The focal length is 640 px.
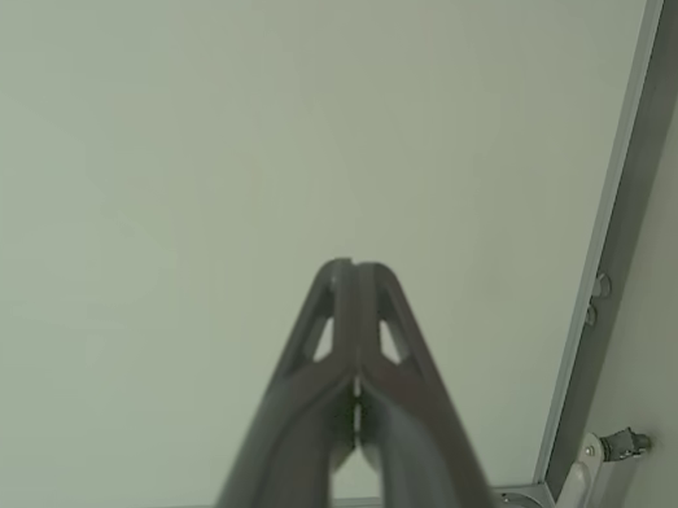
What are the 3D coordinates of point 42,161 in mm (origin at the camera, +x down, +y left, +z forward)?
(-109, 351, 742)

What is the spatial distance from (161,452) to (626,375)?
27.71 inches

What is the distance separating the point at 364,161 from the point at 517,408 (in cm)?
48.1

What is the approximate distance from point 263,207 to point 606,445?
555 mm

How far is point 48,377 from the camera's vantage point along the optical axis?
0.901 metres

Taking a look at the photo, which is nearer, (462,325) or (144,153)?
(144,153)

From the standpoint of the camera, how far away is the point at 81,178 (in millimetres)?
757

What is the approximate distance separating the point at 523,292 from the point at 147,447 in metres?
0.608

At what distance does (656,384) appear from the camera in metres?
0.849

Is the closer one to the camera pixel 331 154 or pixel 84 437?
pixel 331 154

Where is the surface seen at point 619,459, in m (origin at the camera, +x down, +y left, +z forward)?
(0.277, -0.377, 0.863)

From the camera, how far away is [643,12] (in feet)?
2.292

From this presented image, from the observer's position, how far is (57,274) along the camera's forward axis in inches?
32.21

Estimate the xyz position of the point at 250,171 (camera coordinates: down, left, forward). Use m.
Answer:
(-0.099, 0.106, 0.768)

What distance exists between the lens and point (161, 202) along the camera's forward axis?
0.780 metres

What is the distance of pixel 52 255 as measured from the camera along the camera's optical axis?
806 millimetres

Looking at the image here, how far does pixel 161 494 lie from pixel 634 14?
959 millimetres

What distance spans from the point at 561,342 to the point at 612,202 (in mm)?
227

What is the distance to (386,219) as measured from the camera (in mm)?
812

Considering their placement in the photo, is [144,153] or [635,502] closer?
[144,153]

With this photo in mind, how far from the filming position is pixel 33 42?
2.216ft
